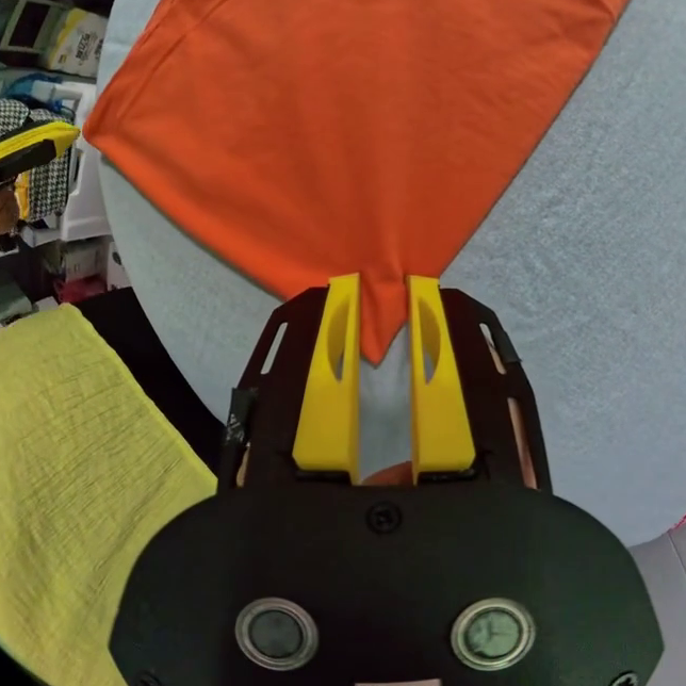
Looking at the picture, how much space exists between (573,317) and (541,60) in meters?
0.245

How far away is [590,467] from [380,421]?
12.23 inches

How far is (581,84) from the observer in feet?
0.438

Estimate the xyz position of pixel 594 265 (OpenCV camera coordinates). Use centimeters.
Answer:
(23.6, -6.4, 20.5)

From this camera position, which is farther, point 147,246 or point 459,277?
point 147,246

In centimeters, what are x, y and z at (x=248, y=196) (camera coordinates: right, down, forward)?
(-9.4, -13.3, 25.2)

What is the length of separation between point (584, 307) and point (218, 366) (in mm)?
439

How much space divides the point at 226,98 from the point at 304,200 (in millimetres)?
138

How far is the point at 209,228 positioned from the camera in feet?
0.888

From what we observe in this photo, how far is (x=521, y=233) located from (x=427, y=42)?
0.189 metres

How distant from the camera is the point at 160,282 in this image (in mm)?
358

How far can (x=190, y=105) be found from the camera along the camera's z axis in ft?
0.741

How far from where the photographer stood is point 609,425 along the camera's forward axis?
0.891 ft

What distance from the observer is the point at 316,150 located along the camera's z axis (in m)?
0.219

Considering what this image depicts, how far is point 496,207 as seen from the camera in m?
0.212

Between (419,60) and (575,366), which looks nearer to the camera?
(419,60)

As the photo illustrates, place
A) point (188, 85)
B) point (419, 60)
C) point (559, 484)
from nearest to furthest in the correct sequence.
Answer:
point (419, 60) → point (188, 85) → point (559, 484)

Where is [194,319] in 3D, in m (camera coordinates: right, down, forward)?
(-0.195, -0.025, 0.365)

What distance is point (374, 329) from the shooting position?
0.282 metres

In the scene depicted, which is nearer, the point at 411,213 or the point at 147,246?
the point at 411,213

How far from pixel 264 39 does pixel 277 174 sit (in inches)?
5.45

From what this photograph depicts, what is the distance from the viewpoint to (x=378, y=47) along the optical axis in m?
0.162

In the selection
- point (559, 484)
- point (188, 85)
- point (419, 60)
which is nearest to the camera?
point (419, 60)
